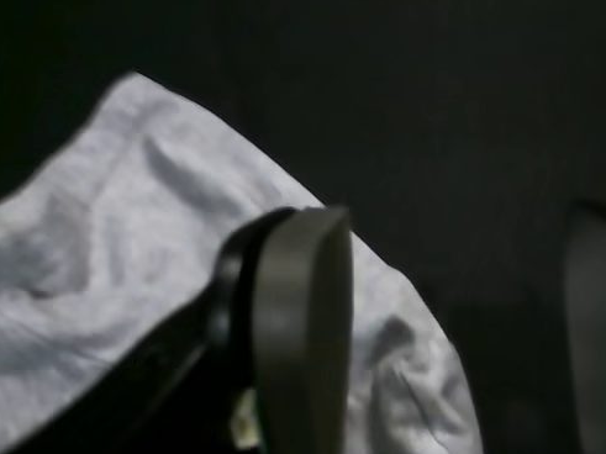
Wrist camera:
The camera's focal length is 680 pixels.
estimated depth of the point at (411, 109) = 35.3 centimeters
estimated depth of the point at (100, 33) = 37.6 centimeters
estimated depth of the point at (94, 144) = 34.4 centimeters
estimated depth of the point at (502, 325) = 29.7 centimeters
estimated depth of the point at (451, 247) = 31.6 centimeters
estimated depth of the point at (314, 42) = 37.3 centimeters
